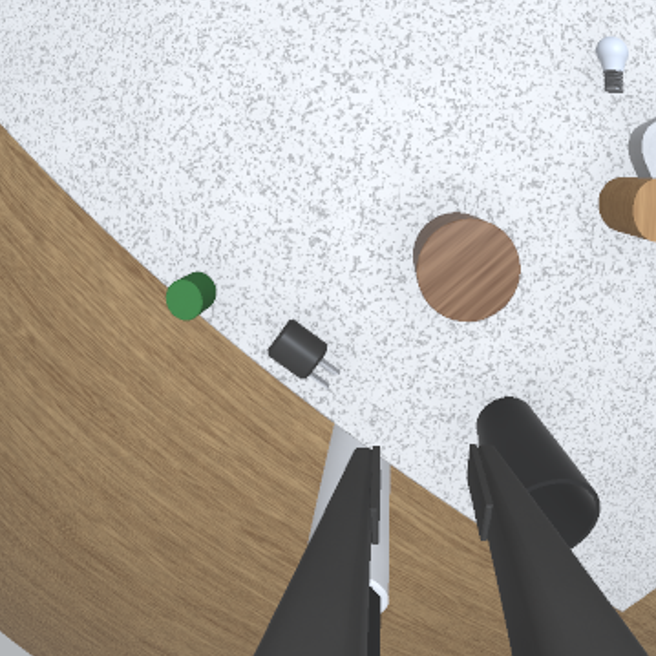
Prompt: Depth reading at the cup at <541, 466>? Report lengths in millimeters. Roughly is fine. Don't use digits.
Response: two hundred eight millimetres

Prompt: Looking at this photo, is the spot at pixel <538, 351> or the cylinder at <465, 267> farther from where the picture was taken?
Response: the spot at pixel <538, 351>

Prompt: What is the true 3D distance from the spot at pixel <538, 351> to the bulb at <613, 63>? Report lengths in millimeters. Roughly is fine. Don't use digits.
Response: two hundred ten millimetres

